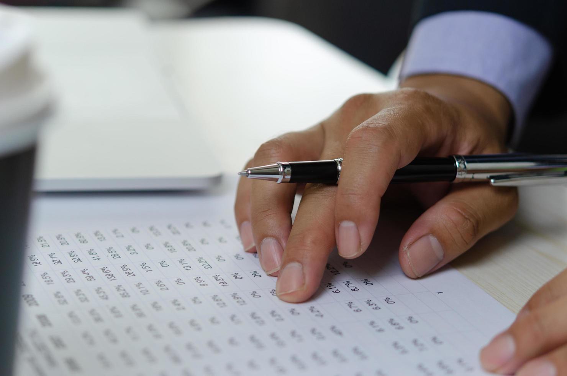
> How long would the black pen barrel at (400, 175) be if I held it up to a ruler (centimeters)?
6.7 centimeters
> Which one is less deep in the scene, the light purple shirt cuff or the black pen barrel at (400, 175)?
the black pen barrel
